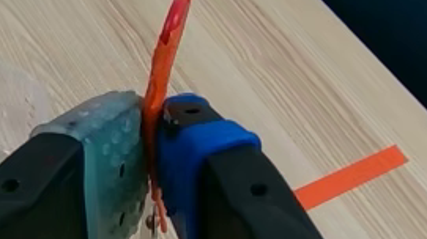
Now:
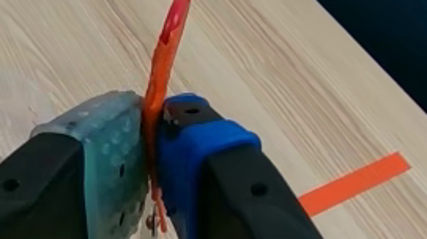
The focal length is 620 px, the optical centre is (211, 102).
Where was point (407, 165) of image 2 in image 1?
[404, 158]
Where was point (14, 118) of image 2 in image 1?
[11, 110]
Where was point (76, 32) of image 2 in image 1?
[73, 24]
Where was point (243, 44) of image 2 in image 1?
[241, 37]
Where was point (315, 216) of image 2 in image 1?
[313, 209]
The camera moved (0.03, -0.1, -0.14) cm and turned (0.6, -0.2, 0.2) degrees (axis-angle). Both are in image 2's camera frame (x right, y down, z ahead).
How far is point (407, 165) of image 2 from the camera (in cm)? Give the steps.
Match in image 1: (404, 158)
Lens distortion: small
Corrected for the turn = (404, 158) rotated by (-0.6, 0.2, -0.2) degrees = (407, 164)
Parallax in y = 164 − 165 = -1 px, too small to triangulate
Depth ≈ 54.5 cm
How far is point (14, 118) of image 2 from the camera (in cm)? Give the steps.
Match in image 1: (11, 110)
Lens distortion: small
Corrected for the turn = (11, 110) rotated by (-0.6, 0.2, -0.2) degrees = (13, 117)
Parallax in x = 13 − 14 = -1 px, too small to triangulate
Depth ≈ 49.0 cm
